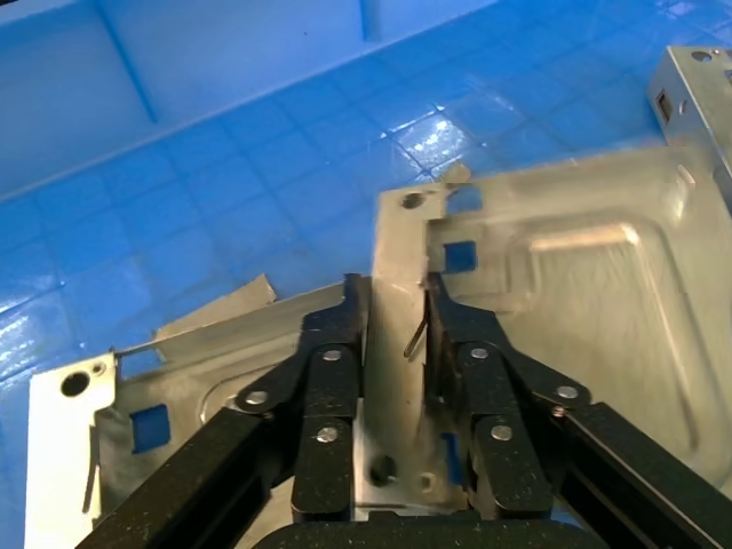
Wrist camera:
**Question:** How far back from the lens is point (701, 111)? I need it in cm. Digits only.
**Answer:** 24

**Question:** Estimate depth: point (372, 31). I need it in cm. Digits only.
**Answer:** 33

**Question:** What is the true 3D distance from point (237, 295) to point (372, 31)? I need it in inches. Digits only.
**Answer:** 8

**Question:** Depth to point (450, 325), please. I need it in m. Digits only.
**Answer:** 0.13

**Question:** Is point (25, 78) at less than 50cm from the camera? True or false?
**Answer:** True

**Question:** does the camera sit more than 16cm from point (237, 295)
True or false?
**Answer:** True

